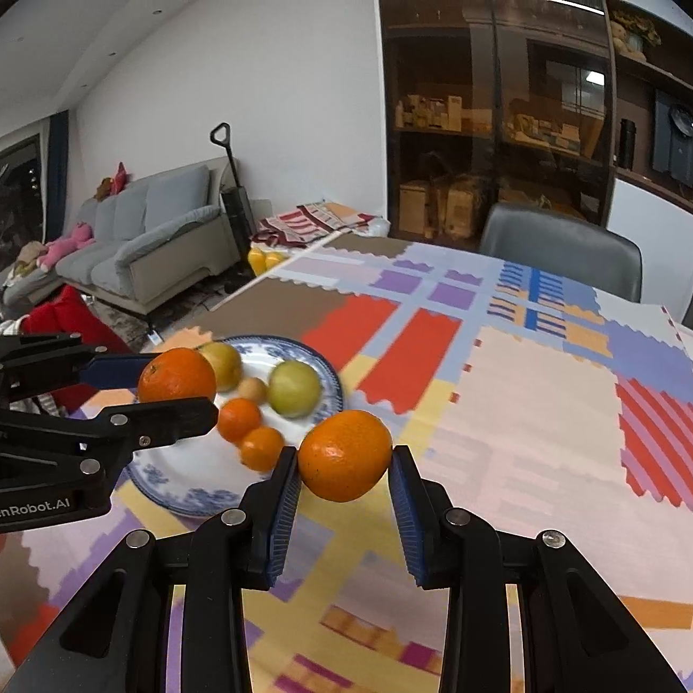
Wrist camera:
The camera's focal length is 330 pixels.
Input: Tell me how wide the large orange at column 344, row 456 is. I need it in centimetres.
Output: approx. 3.4 cm
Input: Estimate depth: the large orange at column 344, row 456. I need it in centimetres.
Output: approx. 10.2 cm
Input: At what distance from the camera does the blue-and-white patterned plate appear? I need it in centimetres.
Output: approx. 23.7 cm
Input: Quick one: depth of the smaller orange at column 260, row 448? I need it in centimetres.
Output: approx. 23.3 cm
